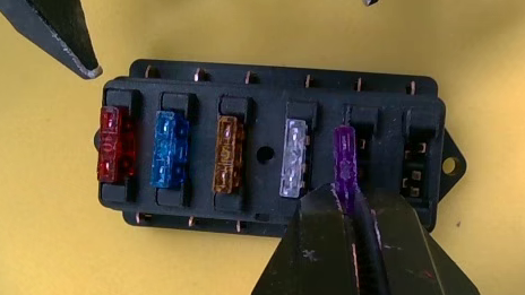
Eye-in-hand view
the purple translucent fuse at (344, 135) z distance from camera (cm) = 10.9
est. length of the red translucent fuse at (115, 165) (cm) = 2.1
